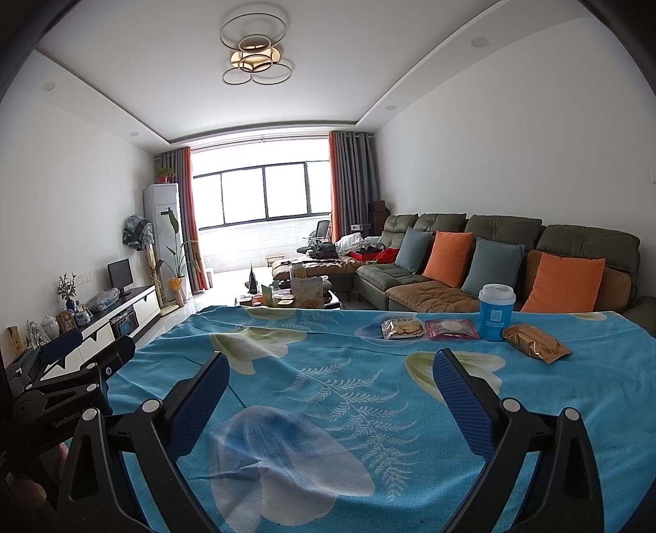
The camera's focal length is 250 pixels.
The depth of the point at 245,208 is 4.19 metres.
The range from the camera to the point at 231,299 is 3.08 metres.
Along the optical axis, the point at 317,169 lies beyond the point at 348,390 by 4.05 metres.
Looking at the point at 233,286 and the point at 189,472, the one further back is the point at 233,286.
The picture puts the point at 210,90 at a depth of 1.71 metres.
